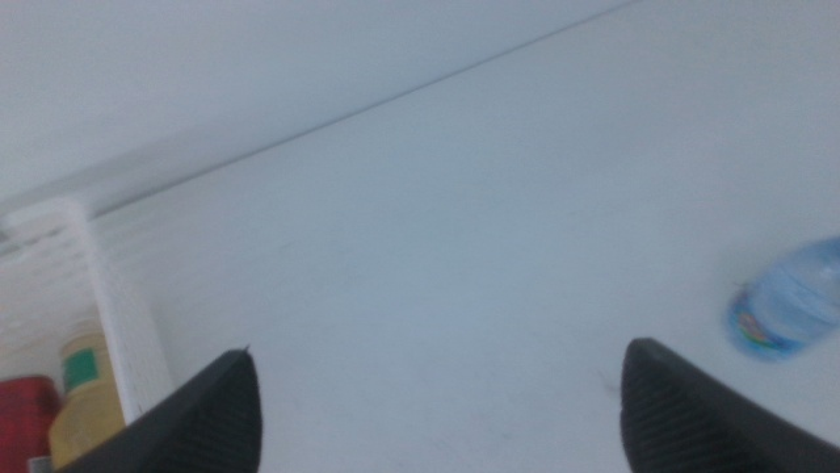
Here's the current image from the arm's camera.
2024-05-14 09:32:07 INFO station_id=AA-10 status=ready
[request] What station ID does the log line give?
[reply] The log line gives the station ID as AA-10.
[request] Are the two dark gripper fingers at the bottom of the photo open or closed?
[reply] The gripper fingers are open, with a wide gap between them.
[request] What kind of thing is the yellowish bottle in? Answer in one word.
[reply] Bin
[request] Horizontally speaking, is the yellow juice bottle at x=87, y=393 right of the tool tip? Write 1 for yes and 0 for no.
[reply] 0
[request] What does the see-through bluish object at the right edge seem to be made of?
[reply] Clear plastic
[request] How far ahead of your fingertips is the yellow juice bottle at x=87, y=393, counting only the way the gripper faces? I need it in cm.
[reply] About 27.1 centimeters.
